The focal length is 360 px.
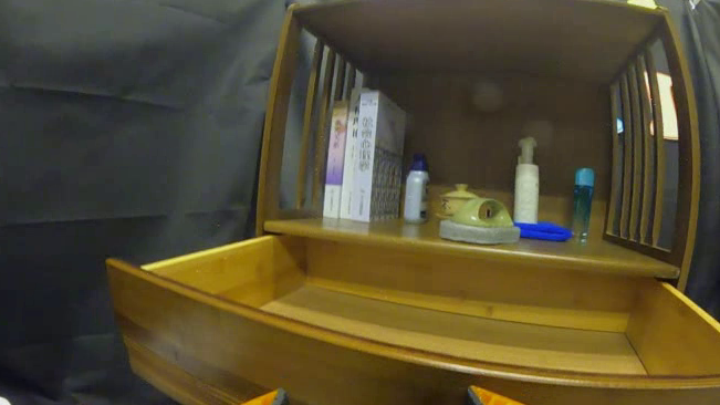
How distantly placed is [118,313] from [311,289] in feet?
1.000

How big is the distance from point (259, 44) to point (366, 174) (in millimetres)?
946

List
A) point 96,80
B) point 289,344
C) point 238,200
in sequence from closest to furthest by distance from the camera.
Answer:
point 289,344
point 96,80
point 238,200

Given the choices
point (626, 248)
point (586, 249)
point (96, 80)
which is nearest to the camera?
point (586, 249)

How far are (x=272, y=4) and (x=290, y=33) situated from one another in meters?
1.042

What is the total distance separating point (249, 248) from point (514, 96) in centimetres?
61.3

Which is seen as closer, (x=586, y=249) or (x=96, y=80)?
(x=586, y=249)

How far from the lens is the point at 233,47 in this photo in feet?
3.593

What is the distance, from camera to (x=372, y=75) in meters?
0.790

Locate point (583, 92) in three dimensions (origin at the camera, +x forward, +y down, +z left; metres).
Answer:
(0.624, -0.280, -0.459)

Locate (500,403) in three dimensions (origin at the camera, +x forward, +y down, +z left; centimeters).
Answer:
(11.3, 8.8, -5.5)

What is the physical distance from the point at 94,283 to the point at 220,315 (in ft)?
2.590

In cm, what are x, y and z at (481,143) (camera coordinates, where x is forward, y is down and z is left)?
(70.7, -14.4, -24.7)

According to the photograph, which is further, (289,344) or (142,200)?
(142,200)

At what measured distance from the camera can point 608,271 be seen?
1.037 feet

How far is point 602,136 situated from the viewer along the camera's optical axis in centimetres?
60.9

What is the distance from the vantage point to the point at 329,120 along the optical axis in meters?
0.634

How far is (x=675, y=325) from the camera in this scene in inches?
8.78

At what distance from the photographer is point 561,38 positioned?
456 mm

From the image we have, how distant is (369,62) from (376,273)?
0.495 metres

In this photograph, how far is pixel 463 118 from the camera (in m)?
0.721

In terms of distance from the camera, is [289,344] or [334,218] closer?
[289,344]

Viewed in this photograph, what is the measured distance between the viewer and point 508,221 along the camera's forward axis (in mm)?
455
